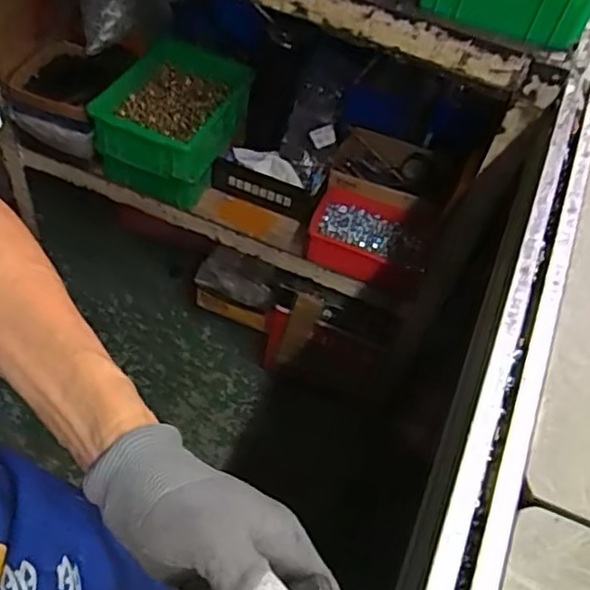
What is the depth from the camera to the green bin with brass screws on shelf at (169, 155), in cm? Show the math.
Edge pixels: (198, 46), (135, 190)
Actual span across the view ≈ 25.8 cm
Span in pixels = sqrt((198 - 135)^2 + (190 - 46)^2) = 157 px
Focal length ≈ 620 px
Distance from the camera = focal length * actual span / span in pixels = 620 * 25.8 / 157 = 101.9 cm
